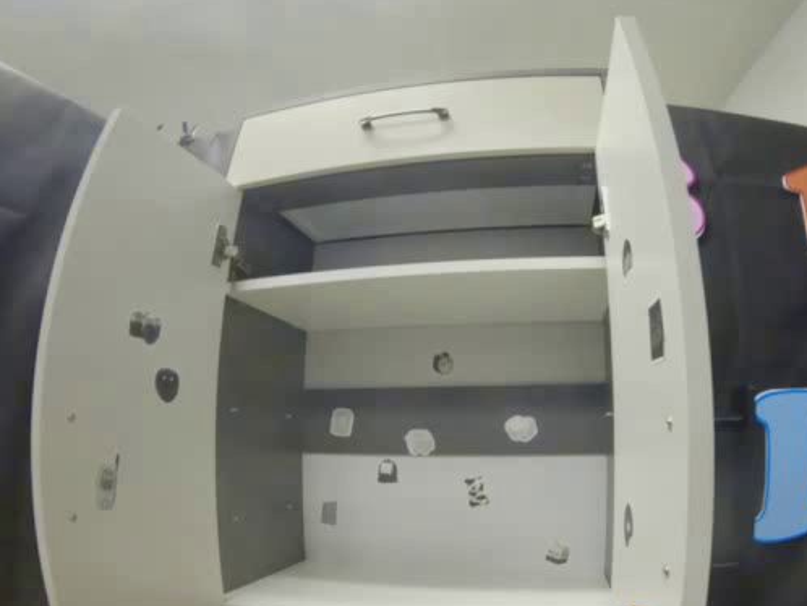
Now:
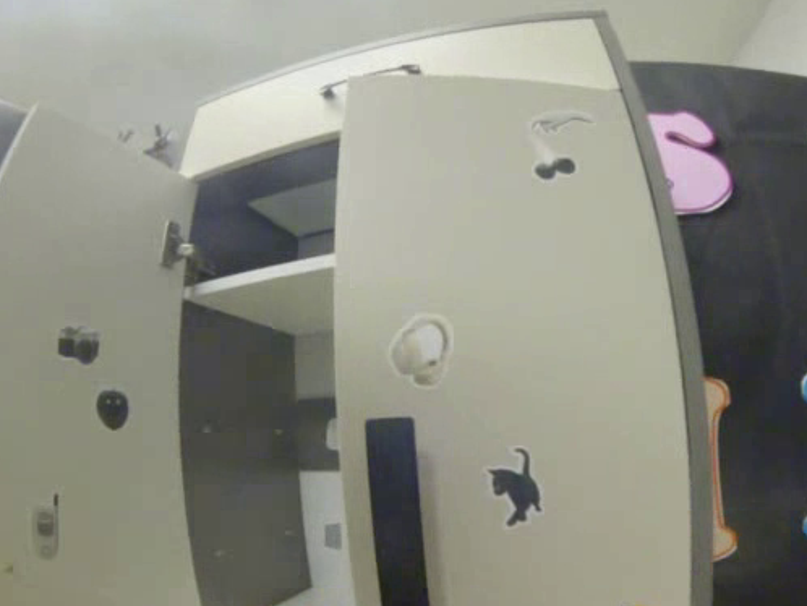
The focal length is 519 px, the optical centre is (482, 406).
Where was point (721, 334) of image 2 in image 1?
hidden
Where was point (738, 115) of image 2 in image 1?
[718, 159]
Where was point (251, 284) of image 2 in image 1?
[292, 285]
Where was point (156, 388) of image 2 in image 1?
[201, 369]
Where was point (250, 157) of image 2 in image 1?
[295, 175]
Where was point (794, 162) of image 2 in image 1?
[765, 205]
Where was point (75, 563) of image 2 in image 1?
[126, 515]
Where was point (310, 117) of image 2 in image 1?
[350, 145]
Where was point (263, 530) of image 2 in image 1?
[269, 502]
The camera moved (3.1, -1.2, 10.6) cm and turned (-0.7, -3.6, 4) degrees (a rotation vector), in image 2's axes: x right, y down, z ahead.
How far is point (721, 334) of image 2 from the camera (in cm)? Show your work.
Same point in image 1: hidden, so can't triangulate
Depth by eye ≈ 72.8 cm
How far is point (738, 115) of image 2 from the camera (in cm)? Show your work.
Same point in image 1: (718, 159)
Lens distortion: too large to triangulate
Depth by eye ≈ 71.3 cm
